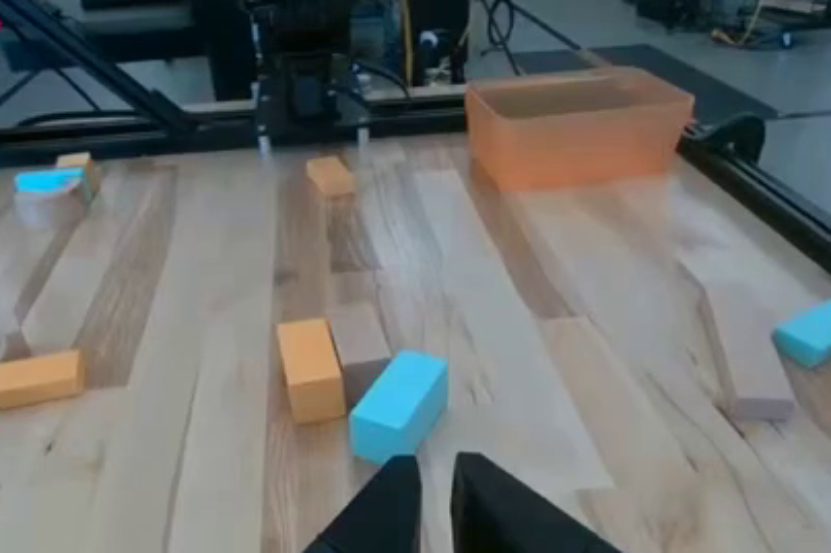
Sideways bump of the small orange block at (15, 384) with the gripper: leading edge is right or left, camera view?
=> left
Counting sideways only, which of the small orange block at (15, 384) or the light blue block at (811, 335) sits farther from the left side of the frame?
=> the light blue block
